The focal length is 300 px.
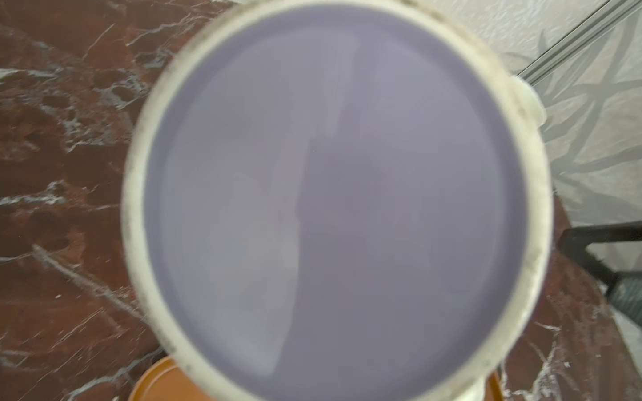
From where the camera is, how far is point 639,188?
57.6 centimetres

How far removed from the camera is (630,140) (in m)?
0.589

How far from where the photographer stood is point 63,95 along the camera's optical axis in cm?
28.4

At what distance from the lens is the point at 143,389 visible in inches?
8.76

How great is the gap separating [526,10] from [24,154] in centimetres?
79.2

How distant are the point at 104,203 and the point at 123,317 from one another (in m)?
0.095

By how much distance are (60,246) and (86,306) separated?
5.0 centimetres

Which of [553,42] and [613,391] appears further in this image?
[553,42]

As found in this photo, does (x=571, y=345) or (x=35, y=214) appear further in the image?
(x=571, y=345)

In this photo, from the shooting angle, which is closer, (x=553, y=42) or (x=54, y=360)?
(x=54, y=360)

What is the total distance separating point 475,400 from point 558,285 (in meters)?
0.378

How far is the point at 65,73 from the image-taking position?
29.2 centimetres

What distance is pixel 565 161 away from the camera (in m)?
0.684

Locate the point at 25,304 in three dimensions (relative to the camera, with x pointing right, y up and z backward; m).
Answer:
(-0.216, -0.071, -0.218)

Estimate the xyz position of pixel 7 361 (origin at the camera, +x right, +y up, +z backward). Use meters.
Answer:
(-0.213, -0.103, -0.203)

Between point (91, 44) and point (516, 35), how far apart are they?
0.751m

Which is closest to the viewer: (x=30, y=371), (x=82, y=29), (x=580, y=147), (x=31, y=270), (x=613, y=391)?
(x=30, y=371)

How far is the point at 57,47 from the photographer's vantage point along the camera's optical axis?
0.298 metres

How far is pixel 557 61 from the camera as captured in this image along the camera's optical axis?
0.684 metres

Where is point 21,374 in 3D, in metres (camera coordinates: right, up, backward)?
(-0.204, -0.111, -0.203)

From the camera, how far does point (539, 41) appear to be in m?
0.664

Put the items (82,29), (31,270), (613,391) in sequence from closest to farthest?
1. (31,270)
2. (82,29)
3. (613,391)
